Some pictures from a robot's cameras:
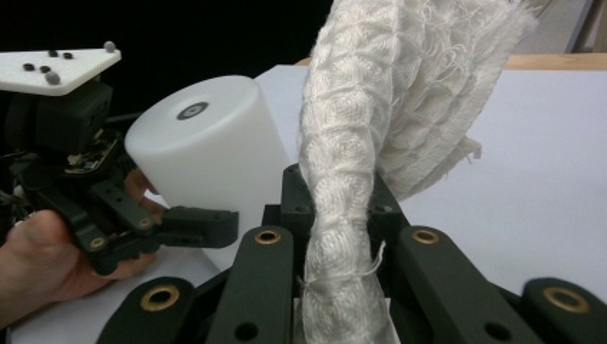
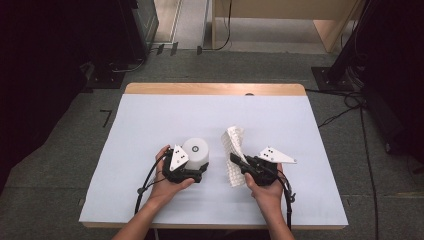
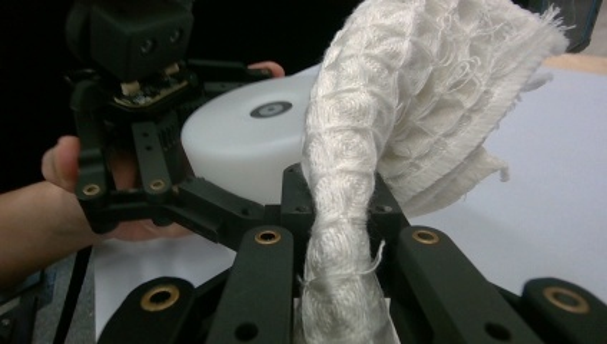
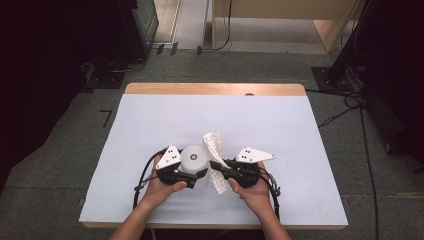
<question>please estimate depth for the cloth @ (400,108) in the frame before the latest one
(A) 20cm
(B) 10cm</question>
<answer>(B)</answer>
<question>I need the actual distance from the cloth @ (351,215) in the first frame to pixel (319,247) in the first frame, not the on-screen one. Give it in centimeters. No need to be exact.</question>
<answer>1cm.</answer>
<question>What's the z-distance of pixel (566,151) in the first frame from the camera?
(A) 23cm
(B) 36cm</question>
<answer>(A)</answer>
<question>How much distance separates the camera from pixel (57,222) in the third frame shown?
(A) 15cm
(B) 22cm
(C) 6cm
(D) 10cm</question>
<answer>(B)</answer>
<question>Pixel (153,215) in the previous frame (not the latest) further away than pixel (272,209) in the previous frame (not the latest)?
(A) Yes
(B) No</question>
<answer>(A)</answer>
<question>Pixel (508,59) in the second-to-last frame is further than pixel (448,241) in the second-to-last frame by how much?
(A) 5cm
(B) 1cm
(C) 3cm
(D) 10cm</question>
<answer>(C)</answer>
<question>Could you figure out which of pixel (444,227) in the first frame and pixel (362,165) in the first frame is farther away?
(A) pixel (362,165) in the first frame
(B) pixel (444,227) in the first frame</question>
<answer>(B)</answer>
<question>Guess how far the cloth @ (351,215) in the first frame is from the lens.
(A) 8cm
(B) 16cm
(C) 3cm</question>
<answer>(A)</answer>
